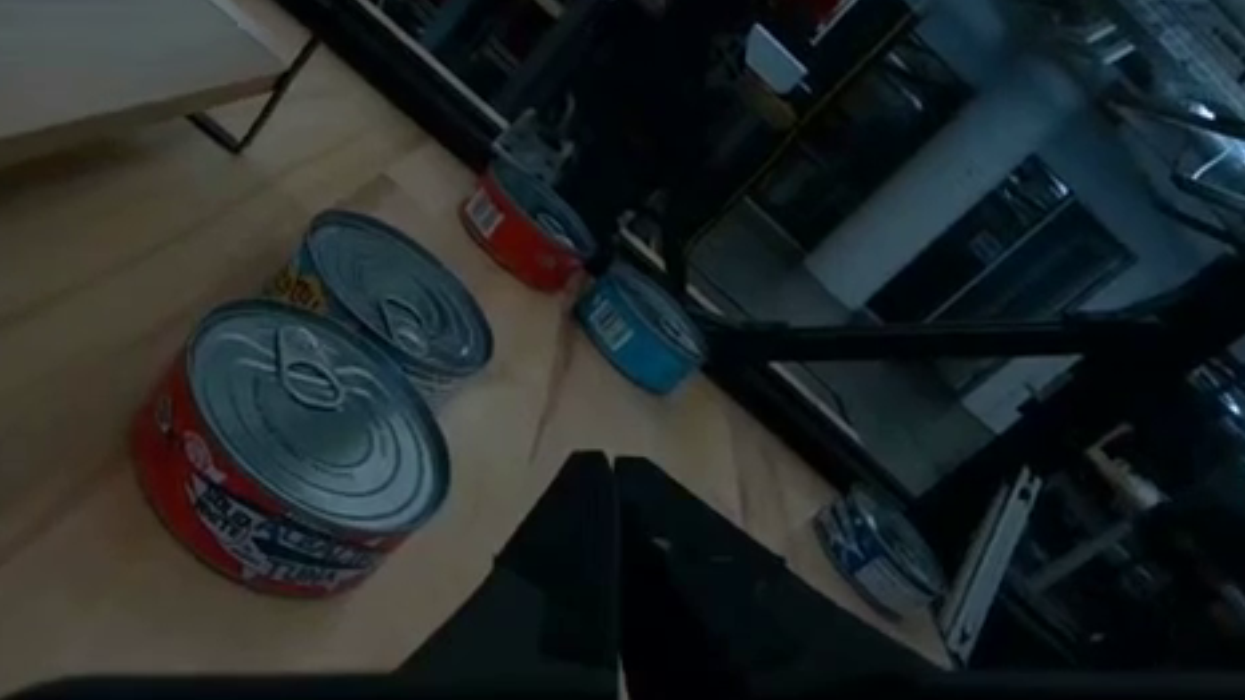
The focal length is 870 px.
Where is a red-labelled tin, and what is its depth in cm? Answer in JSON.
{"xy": [522, 220], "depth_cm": 49.9}
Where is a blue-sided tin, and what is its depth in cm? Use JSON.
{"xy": [634, 321], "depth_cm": 51.1}
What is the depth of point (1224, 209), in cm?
352.6
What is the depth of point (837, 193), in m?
3.826
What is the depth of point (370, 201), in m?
0.452
